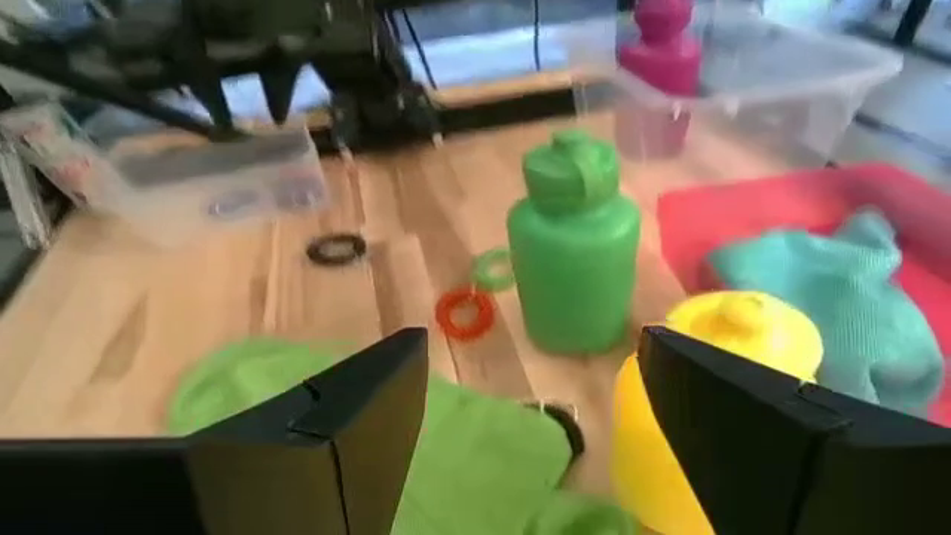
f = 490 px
Input: If this photo were flipped vertically, top to bottom, would the green bottle at x=575, y=220 be on the right or left side of the yellow plastic bottle at x=745, y=321?
Output: left
Input: Suppose you list the objects from nearest to farthest relative to the camera. Is the green bottle at x=575, y=220 listed earlier than the purple bottle at x=659, y=58?
Output: yes
Input: If you stuck a marker halfway between the yellow plastic bottle at x=745, y=321 and the green bottle at x=575, y=220, which side of the marker would the yellow plastic bottle at x=745, y=321 be on, left or right?
Output: right
